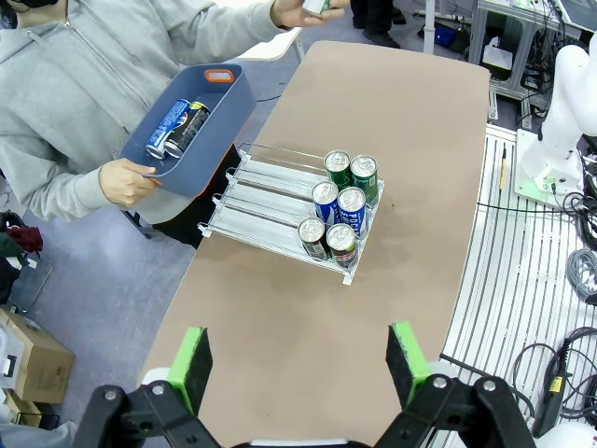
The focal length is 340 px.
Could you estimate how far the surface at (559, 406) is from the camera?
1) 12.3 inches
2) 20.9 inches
2
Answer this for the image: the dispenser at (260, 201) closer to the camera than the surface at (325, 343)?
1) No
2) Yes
1
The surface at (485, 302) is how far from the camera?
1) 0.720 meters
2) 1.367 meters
1
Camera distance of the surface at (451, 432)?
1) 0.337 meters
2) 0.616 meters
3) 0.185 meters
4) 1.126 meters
2
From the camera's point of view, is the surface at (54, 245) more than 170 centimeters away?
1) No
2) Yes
2
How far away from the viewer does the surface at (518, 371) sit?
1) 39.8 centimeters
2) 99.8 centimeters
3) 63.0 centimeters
3
